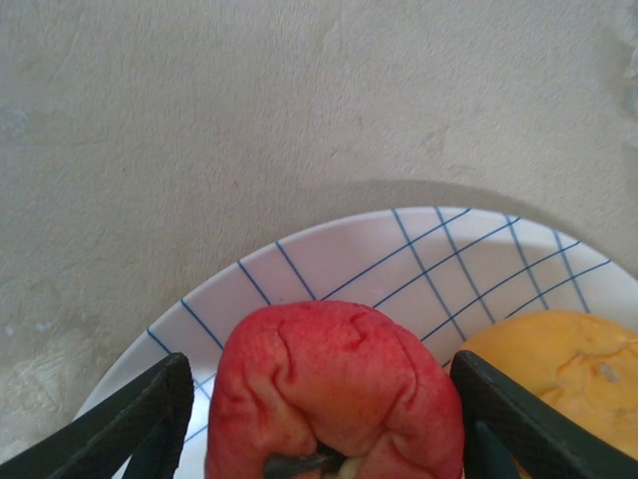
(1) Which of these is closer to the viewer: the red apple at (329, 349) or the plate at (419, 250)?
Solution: red apple
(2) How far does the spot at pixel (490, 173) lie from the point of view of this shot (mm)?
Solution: 140
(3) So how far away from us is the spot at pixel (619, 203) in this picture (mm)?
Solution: 149
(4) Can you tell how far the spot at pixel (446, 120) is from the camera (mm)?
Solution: 136
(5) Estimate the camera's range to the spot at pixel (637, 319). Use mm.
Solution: 140
